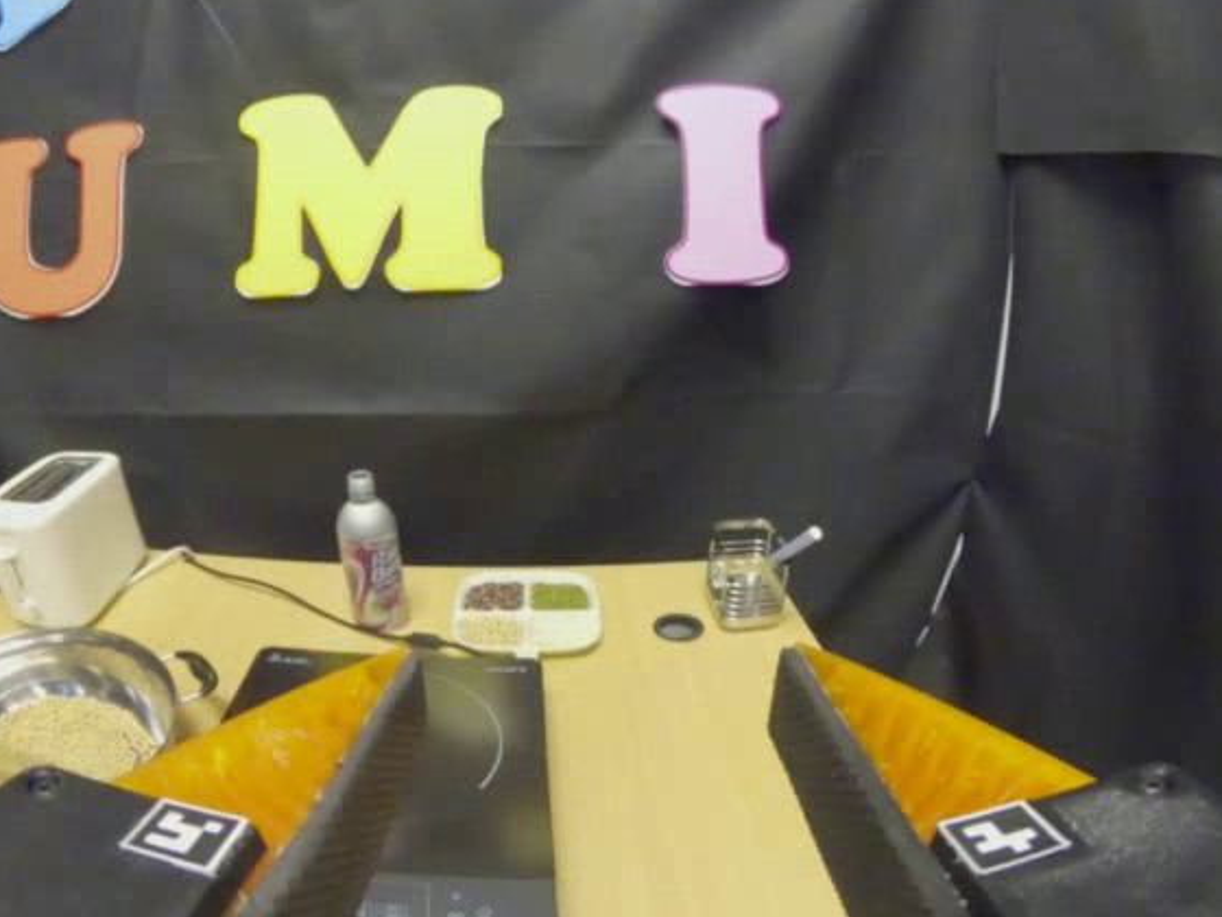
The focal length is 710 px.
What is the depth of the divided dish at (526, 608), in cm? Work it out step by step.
Actual span ≈ 16.0 cm
Opposite edges: (454, 614), (601, 614)
Apparent span = 601 - 454 = 147 px
Distance from the camera = focal length · actual span / apparent span = 710 · 16.0 / 147 = 77.3 cm
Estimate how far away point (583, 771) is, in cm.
49.9
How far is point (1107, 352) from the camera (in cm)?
67.1
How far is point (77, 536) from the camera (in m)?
0.619
